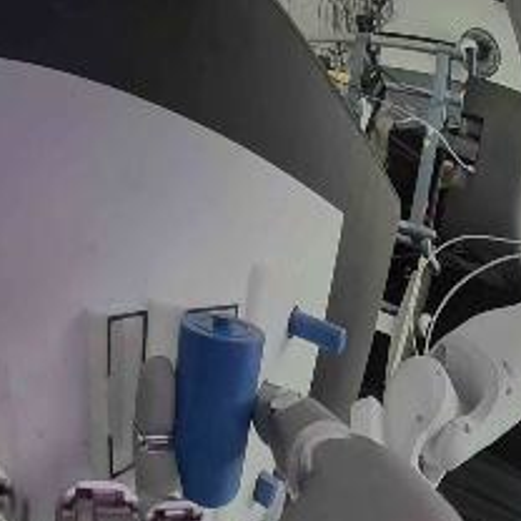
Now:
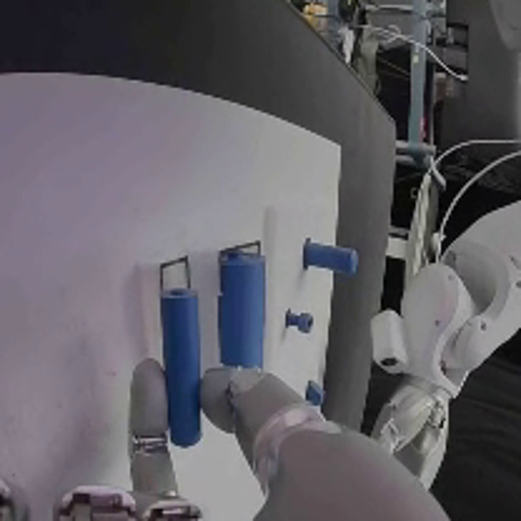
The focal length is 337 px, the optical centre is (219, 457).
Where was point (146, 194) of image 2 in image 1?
[109, 227]
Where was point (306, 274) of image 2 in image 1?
[289, 344]
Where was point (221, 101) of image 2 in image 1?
[219, 137]
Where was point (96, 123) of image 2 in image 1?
[58, 133]
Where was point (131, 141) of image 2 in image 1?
[99, 161]
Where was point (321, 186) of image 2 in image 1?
[318, 253]
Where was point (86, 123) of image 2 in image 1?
[45, 130]
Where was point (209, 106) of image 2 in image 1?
[203, 140]
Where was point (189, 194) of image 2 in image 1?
[163, 236]
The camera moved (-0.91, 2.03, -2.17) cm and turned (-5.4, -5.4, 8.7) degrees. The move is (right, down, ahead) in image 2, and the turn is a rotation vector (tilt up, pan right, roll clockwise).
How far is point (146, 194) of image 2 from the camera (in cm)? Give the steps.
Match in image 1: (109, 227)
Lens distortion: too large to triangulate
Depth by eye ~ 12.9 cm
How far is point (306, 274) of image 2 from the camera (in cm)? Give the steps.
Match in image 1: (289, 344)
Lens distortion: too large to triangulate
Depth by eye ~ 26.8 cm
